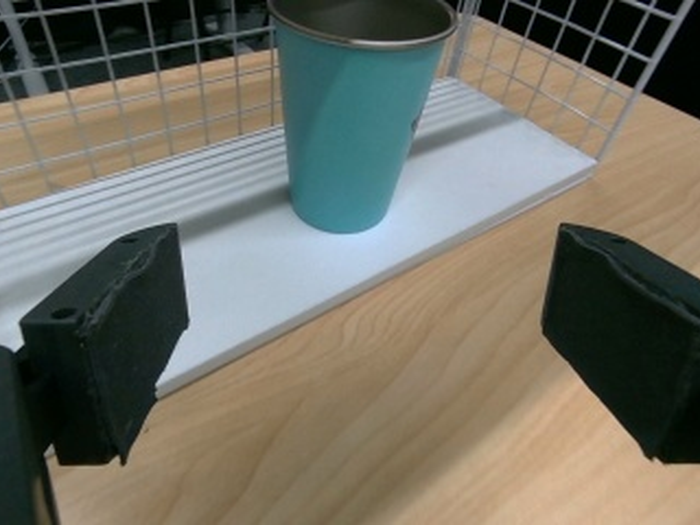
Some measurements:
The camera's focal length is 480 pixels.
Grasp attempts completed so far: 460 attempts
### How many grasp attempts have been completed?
460 attempts

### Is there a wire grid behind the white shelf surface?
Yes, a wire grid runs along the back of it.

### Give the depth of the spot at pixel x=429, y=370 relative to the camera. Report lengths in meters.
0.236 meters

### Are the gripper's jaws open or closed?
The gripper's jaws are open, with a wide gap between them.

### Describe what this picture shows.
A teal metal cup stands on a white board with wire grid sides on a wooden table, with two black gripper jaws in the foreground.

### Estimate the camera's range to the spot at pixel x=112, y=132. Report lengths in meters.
0.340 meters

